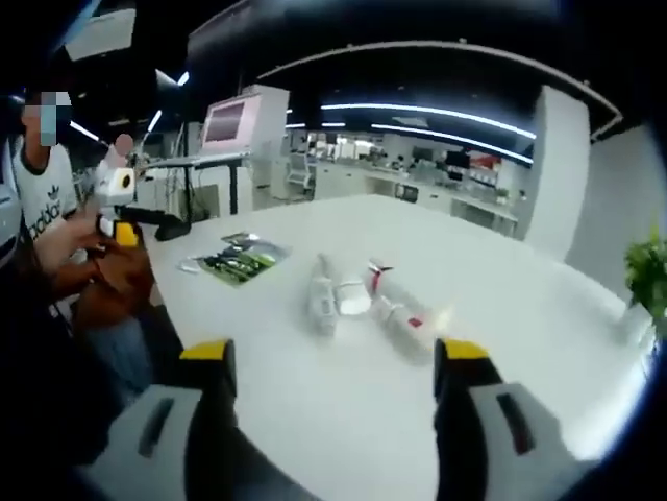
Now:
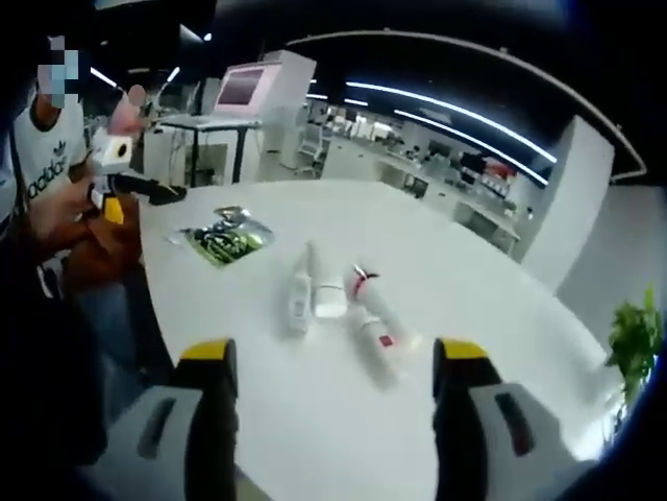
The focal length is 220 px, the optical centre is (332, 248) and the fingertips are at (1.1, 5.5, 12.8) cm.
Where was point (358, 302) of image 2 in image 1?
[378, 295]
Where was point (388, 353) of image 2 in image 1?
[419, 333]
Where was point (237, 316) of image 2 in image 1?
[263, 325]
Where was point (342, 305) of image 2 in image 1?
[366, 298]
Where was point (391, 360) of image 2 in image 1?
[423, 339]
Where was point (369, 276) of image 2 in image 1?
[384, 269]
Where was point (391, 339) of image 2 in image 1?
[419, 320]
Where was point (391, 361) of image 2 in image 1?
[423, 340]
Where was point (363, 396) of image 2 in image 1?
[398, 377]
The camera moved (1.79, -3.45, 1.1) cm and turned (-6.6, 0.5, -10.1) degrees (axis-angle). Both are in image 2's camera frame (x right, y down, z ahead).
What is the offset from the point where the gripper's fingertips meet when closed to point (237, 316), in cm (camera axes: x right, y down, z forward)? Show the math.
In image 1: (263, 325)
Lens distortion: too large to triangulate
Depth ≈ 24.2 cm
Right of the camera ≈ -11.6 cm
Down from the camera ≈ 8.4 cm
From the fingertips = (right, down, depth) − fingertips = (-11.6, 8.4, 24.2) − (1.1, 5.5, 12.8) = (-12.7, 2.9, 11.4) cm
Would the fingertips close on that exact spot? no
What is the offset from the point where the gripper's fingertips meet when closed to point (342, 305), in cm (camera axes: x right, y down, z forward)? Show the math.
In image 1: (366, 298)
Lens distortion: small
Without the rotation = (366, 298) rotated by (6.6, -0.5, 10.1) degrees = (356, 277)
Shift in y = 277 − 305 = -28 px
Pixels from centre = 277 − 248 = 29 px
Depth = (focal length × move down − pixels from centre × move ahead) / shift = (220 × (-3.45) − 29 × 1.1) / (-28) = (-759 − 31.9) / (-28) = -790.9 / (-28) = 28.2 cm
Right of the camera ≈ 1.3 cm
Down from the camera ≈ 7.5 cm
From the fingertips = (right, down, depth) − fingertips = (1.3, 7.5, 28.2) − (1.1, 5.5, 12.8) = (0.2, 2.0, 15.4) cm
Would the fingertips close on that exact spot? no
